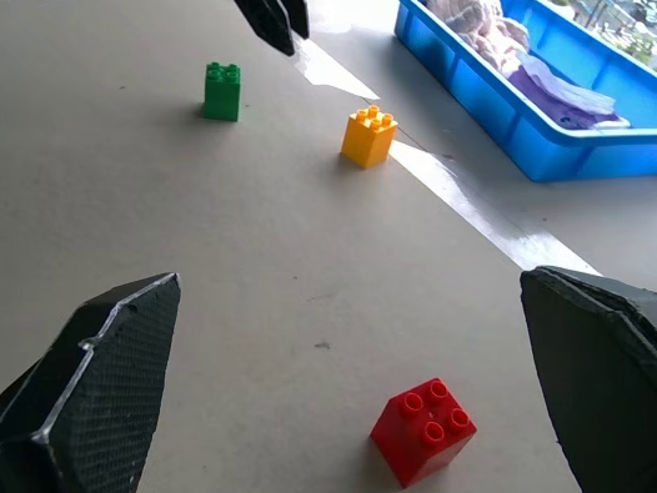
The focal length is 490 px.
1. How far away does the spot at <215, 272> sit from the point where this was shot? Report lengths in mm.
approximately 301 millimetres
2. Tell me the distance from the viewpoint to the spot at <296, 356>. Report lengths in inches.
approximately 10.7 inches
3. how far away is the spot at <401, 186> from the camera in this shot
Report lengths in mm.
approximately 396 millimetres
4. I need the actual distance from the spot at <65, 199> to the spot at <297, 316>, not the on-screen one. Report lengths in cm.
approximately 18.0 centimetres
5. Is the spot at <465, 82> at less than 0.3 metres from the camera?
no
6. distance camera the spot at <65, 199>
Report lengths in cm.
approximately 32.3 centimetres
